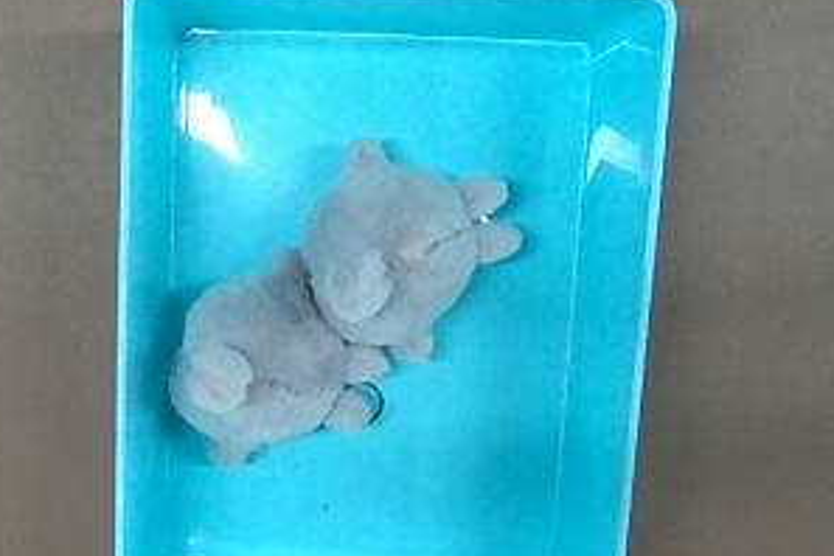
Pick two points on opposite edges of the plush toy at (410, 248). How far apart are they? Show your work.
Actual span: about 8.9 cm
Opposite edges: (379, 347), (434, 173)
Apparent span = sqrt((434 - 379)^2 + (347 - 173)^2) = 182 px
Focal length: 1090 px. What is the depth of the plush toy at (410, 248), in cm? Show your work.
Distance from the camera = focal length * actual span / apparent span = 1090 * 8.9 / 182 = 53.3 cm
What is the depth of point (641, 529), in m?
0.62
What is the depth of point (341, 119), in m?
0.58
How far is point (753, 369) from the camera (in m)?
0.60
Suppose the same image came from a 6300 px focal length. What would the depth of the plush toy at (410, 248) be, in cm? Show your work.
Distance from the camera = focal length * actual span / apparent span = 6300 * 8.9 / 182 = 308.1 cm
